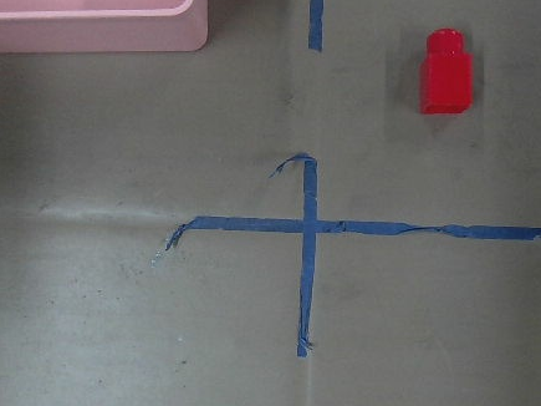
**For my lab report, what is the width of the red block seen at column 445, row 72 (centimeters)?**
I'd estimate 3.6 centimeters.

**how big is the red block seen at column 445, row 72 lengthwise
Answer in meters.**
0.060 meters, roughly.

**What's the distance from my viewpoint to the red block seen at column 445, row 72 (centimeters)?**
I'd estimate 41.3 centimeters.

